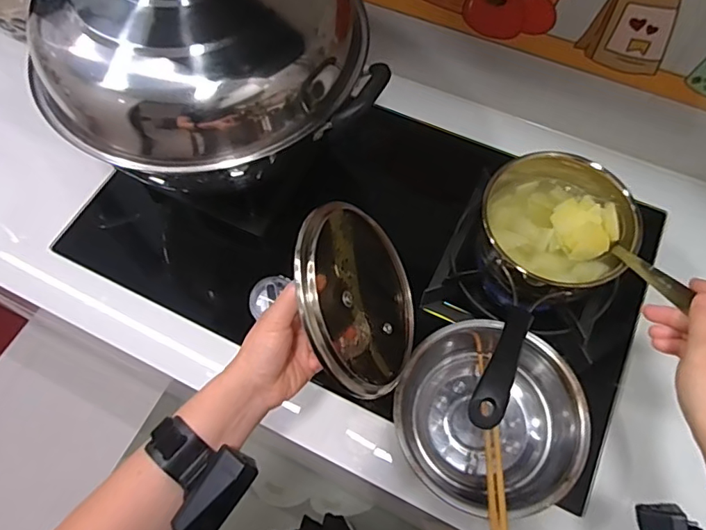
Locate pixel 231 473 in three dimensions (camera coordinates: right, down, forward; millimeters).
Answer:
(-92, 158, 394)

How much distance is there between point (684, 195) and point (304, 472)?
101.9 cm

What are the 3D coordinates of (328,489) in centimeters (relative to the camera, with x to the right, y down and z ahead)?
(-6.1, 55.3, 128.2)

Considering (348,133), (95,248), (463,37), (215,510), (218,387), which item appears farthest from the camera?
(95,248)

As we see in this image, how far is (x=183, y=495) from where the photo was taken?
403 mm

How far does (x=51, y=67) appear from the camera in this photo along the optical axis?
1.808ft

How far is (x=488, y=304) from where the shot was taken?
0.681 m

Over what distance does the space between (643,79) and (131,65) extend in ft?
2.082

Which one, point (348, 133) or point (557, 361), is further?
point (348, 133)

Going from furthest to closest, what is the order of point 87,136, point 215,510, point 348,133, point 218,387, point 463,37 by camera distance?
point 348,133
point 463,37
point 87,136
point 218,387
point 215,510

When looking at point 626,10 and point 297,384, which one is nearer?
point 297,384

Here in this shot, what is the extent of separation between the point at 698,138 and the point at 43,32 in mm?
860

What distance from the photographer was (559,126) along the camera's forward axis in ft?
2.672

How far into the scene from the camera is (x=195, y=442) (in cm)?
41.5

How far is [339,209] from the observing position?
445 millimetres

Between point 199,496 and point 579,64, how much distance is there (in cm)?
68.2

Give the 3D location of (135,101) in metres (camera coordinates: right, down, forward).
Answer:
(-0.234, -0.176, 0.560)

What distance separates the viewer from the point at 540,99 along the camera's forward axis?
78.8 centimetres

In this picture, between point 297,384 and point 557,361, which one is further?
point 557,361

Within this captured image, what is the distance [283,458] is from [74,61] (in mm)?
1021

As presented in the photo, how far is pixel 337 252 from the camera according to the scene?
0.457 metres

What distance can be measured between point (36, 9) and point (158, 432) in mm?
451

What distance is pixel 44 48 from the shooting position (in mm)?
542
